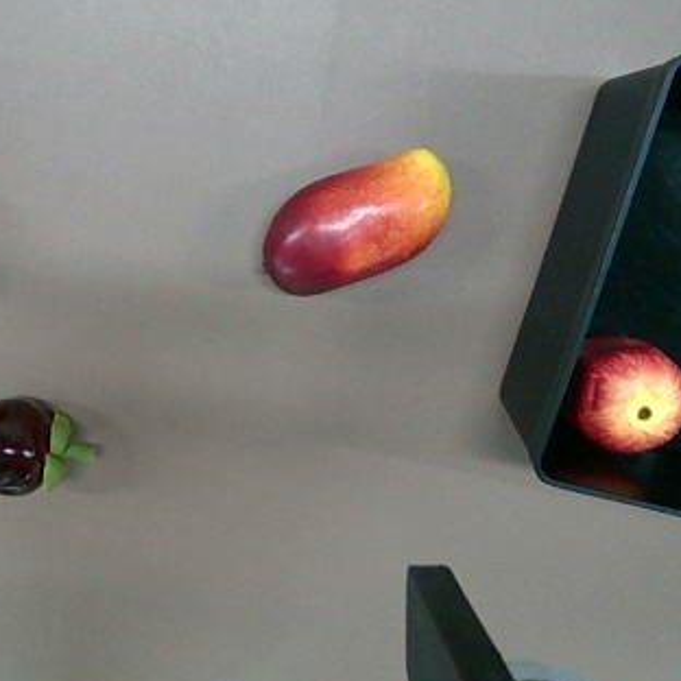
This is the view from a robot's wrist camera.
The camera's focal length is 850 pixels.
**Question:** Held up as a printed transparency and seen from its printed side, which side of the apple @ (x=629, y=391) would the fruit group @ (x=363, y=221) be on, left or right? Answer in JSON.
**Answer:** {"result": "left"}

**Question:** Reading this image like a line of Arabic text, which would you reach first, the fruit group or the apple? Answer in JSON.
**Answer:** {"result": "the apple"}

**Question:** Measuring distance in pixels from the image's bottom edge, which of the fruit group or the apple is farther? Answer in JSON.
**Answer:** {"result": "the fruit group"}

